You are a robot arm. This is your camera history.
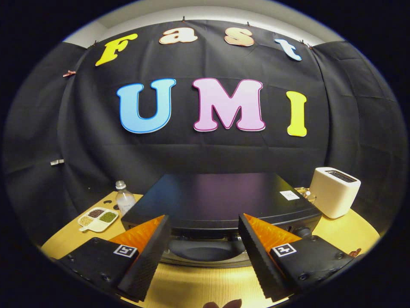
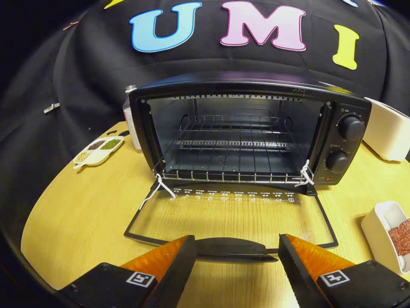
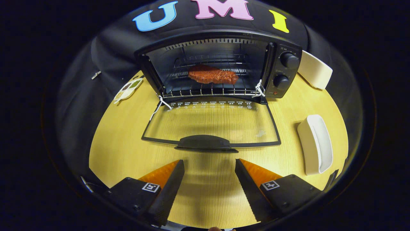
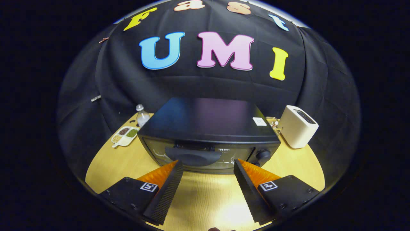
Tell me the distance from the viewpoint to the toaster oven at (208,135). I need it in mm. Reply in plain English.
It's about 196 mm away.
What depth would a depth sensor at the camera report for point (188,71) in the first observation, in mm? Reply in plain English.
It's 579 mm away.
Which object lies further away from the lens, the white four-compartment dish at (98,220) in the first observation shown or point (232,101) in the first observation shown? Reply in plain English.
It's point (232,101) in the first observation shown.
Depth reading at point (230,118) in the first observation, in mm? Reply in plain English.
The camera is 632 mm from point (230,118) in the first observation.
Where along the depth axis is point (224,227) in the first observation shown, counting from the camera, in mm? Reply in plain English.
I'd say 155 mm.
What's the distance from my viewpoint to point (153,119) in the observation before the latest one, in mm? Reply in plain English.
Somewhere near 254 mm.
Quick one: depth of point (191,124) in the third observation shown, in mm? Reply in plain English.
It's about 229 mm away.
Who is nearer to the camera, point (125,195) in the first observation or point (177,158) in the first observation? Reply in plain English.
Looks like point (125,195) in the first observation.
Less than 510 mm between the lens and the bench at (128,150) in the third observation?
yes
